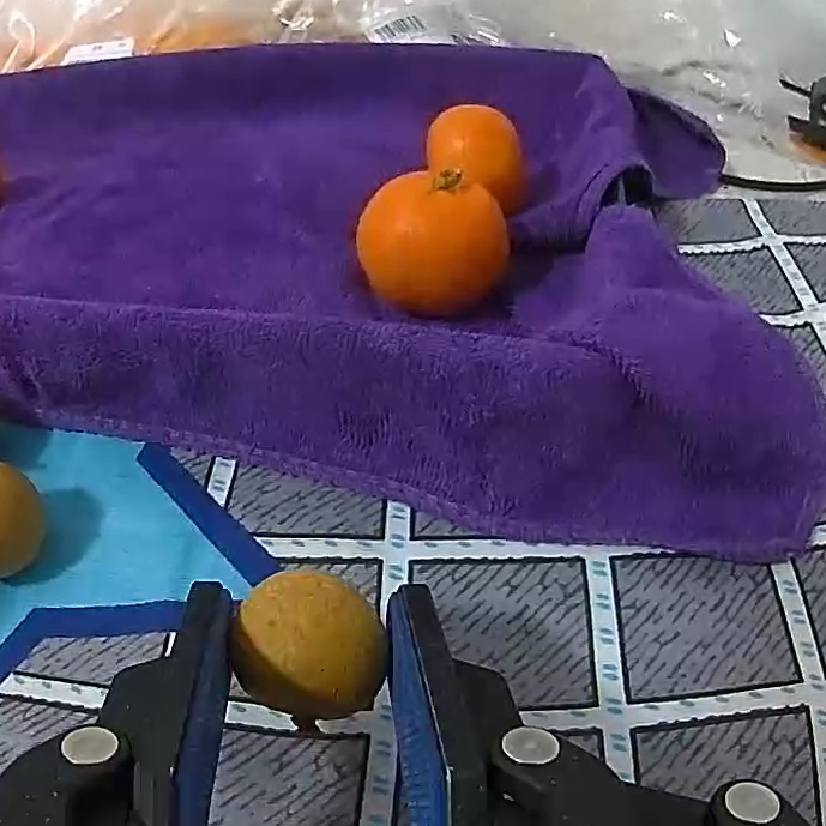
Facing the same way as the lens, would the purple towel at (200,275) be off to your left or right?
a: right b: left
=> b
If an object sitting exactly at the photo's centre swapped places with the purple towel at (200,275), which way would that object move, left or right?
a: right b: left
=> b
